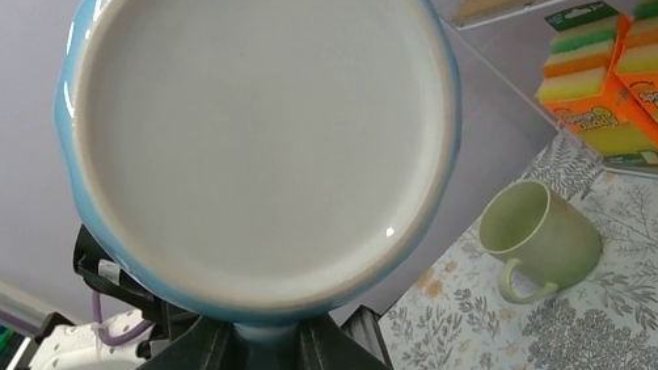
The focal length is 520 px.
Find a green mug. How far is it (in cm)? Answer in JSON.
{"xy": [531, 238], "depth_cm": 48.1}
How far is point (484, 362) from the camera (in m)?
0.567
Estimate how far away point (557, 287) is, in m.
0.520
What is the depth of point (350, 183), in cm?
9.4
